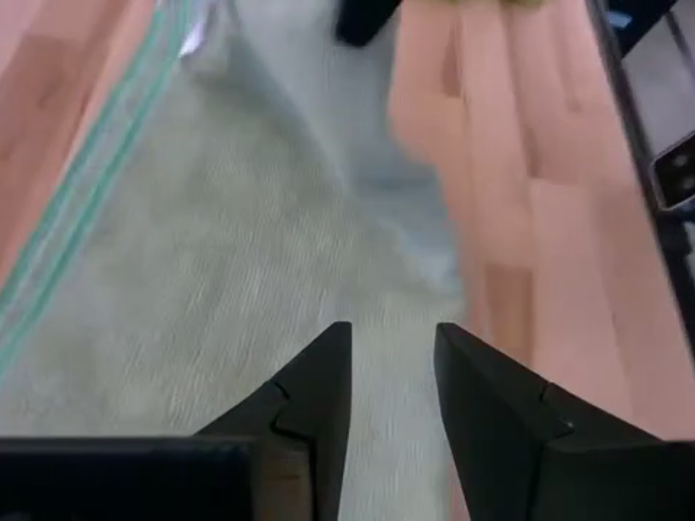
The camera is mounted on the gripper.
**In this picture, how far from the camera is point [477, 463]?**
79 mm.

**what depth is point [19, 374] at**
187 mm.

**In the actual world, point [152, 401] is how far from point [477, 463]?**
155 mm.

